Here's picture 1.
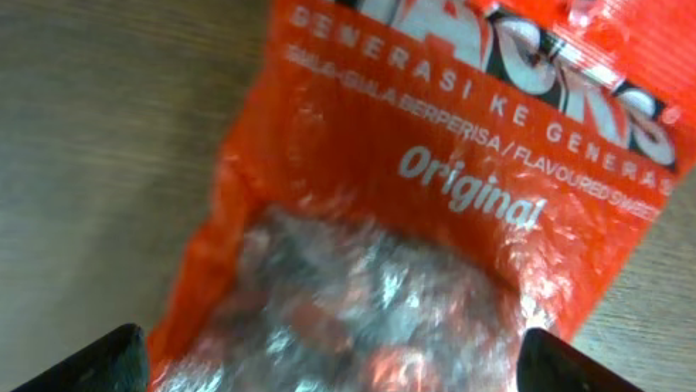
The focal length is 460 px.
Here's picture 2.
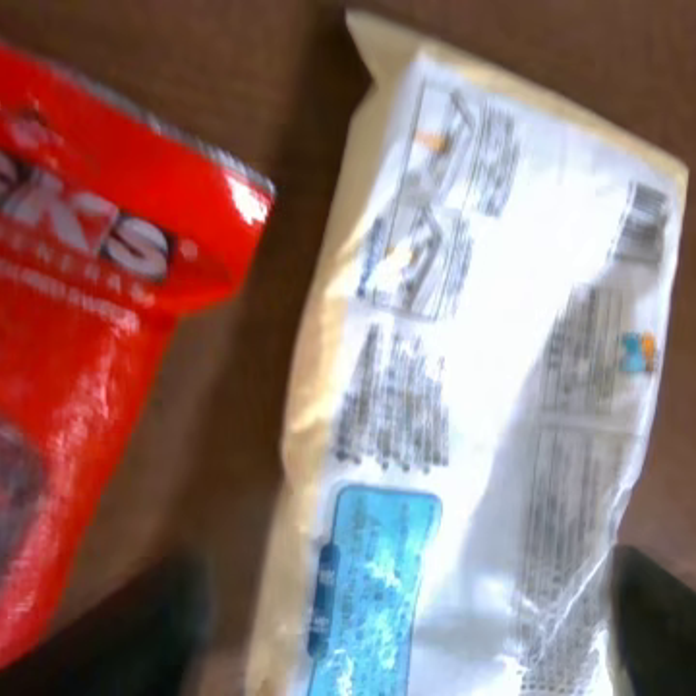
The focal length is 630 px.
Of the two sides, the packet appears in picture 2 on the right.
